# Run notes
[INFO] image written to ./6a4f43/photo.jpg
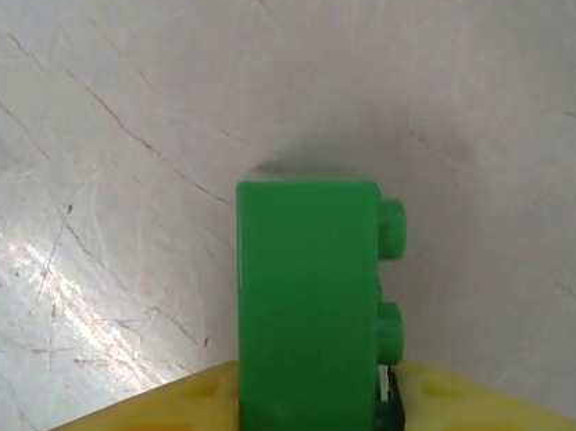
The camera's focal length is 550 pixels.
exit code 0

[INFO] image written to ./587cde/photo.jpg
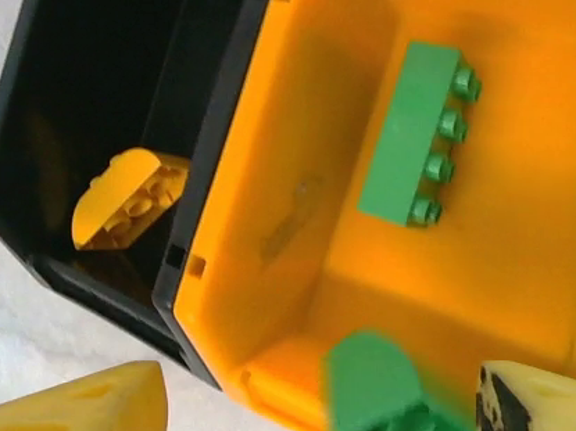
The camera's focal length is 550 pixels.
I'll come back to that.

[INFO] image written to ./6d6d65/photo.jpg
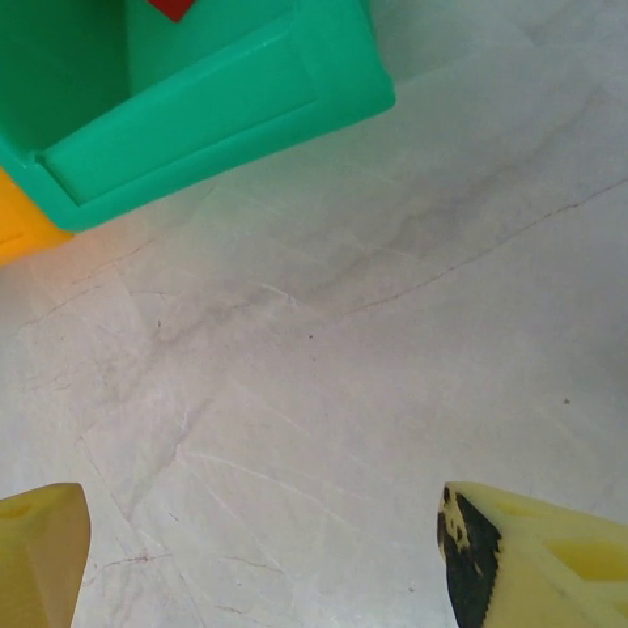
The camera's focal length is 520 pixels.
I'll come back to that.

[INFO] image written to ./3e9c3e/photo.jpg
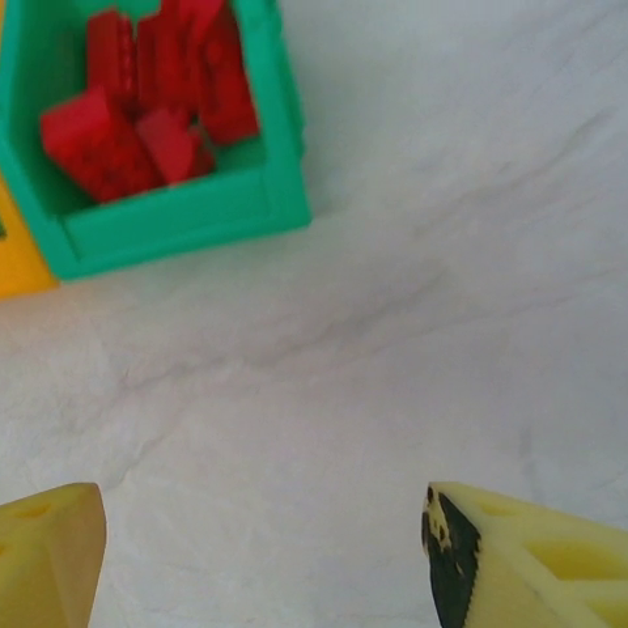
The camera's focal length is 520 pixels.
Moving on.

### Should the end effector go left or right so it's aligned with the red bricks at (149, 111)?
Left

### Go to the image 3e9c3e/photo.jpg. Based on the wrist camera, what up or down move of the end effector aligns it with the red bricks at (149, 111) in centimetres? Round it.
Up 5 centimetres

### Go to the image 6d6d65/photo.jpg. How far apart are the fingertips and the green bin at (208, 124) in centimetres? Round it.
10 centimetres

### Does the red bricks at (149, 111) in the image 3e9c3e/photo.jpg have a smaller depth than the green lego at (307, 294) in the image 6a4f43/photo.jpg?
No

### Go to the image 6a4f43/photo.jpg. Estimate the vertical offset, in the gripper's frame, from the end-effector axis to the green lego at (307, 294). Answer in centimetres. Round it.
Up 3 centimetres

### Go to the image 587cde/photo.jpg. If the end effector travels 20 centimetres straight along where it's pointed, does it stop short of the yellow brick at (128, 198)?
No

